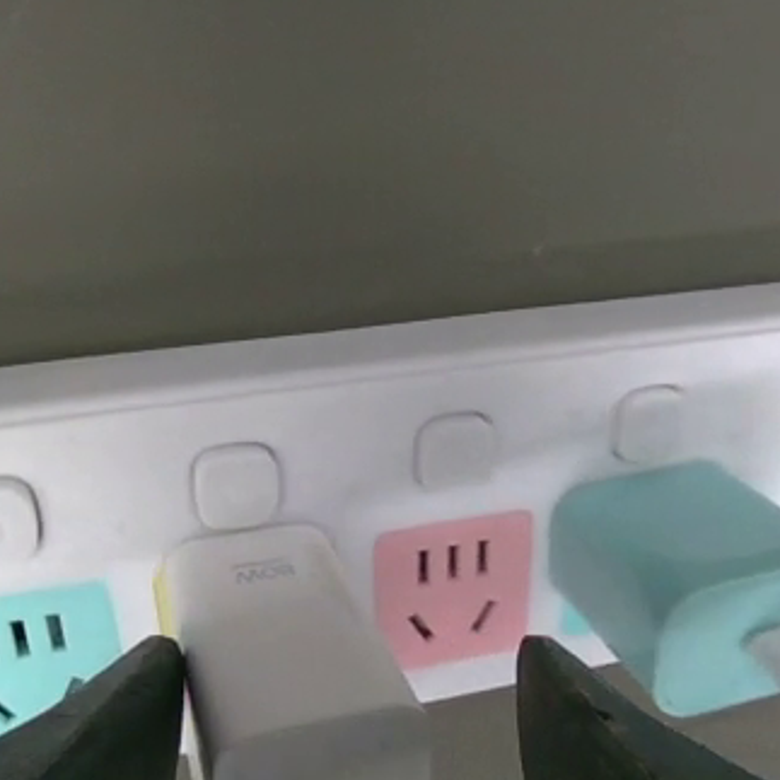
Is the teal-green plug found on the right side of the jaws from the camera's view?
Yes

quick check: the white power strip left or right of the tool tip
Pretty sure it's left.

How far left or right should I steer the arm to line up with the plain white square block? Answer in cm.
Approximately 0.6 centimetres to the left.

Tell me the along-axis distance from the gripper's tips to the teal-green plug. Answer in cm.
1.4 centimetres ahead.

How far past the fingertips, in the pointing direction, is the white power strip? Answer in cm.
I'd say 3.2 centimetres.

